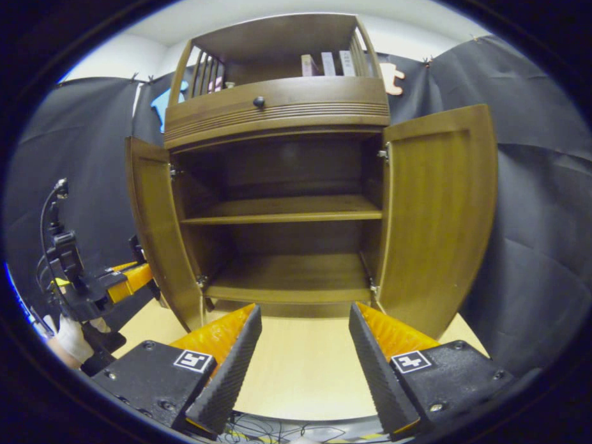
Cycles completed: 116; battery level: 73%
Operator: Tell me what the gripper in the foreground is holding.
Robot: Nothing, it's empty.
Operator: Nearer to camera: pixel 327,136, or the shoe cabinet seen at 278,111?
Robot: the shoe cabinet seen at 278,111
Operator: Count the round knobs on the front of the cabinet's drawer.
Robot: There is one round knob on the drawer.
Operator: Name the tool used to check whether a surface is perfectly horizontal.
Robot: A spirit level
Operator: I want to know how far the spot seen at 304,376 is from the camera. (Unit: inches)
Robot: 14.3 inches
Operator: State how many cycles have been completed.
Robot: 116 cycles have been completed.
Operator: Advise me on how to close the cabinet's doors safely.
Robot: Swing each door slowly inward on its hinges, keeping the gripper's fingers clear of the edges.
